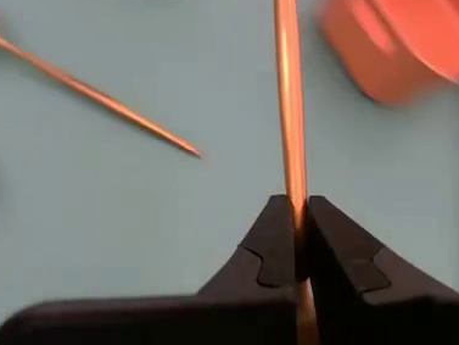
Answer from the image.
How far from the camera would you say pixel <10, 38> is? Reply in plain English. The camera sees pixel <10, 38> at a depth of 27.2 cm.
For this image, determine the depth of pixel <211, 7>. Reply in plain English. The distance between the lens and pixel <211, 7> is 32.7 cm.
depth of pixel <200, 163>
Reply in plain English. Pixel <200, 163> lies at roughly 28.5 cm from the camera.
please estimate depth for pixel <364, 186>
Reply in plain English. The depth of pixel <364, 186> is 31.7 cm.
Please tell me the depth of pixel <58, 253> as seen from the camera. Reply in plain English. Measured from the camera, pixel <58, 253> is 24.3 cm away.
